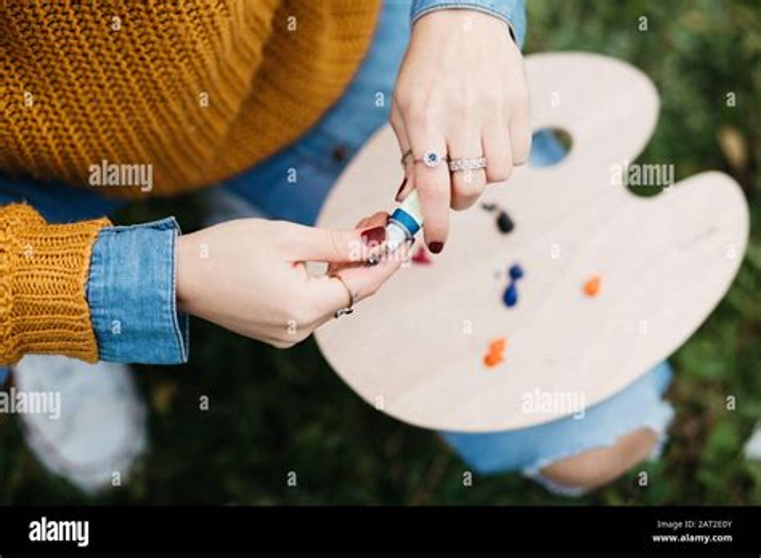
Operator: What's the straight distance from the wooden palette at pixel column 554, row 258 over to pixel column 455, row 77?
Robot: Around 0.234 metres.
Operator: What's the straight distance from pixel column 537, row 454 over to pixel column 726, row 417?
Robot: Around 0.367 metres.
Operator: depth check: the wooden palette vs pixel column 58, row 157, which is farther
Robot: Farther: the wooden palette
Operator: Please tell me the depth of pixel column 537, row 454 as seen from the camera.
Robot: It's roughly 1.039 metres from the lens.
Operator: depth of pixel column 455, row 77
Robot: Pixel column 455, row 77 sits about 0.822 metres away.
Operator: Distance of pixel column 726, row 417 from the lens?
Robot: It's about 1.326 metres away.
